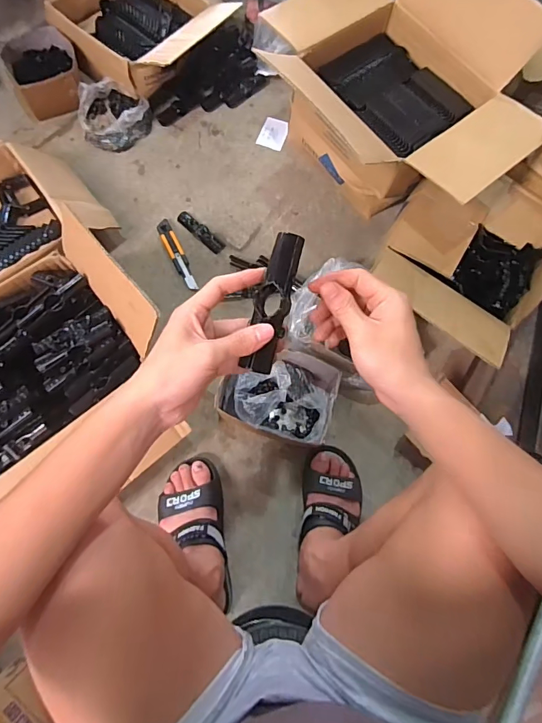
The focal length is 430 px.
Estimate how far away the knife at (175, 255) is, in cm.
95.4
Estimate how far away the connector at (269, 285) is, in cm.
40.3
